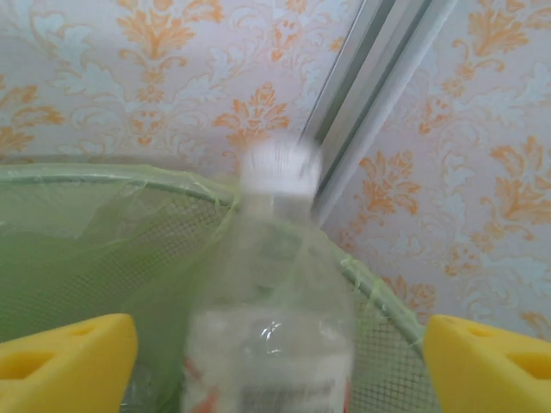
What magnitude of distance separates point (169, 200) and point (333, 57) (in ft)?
0.47

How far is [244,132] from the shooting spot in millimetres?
232

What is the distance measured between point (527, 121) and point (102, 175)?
0.698ft

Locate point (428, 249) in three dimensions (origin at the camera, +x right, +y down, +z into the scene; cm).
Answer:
(10.1, 3.1, 22.7)

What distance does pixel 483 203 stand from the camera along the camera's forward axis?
0.20 meters

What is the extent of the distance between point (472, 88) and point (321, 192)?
0.13 metres

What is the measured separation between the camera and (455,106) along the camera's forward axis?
19.9 cm

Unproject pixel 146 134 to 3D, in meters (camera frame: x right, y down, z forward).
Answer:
(-0.076, -0.040, 0.193)

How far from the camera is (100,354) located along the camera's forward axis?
0.250ft

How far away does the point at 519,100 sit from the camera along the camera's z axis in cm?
17.3

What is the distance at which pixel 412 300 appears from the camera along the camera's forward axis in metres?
0.24

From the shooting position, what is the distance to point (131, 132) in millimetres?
187

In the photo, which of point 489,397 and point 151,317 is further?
point 151,317

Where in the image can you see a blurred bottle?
(271,344)

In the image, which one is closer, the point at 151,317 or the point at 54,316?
the point at 54,316

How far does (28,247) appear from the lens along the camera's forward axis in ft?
0.48

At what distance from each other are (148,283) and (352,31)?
0.20 metres

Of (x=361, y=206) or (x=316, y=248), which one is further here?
(x=361, y=206)
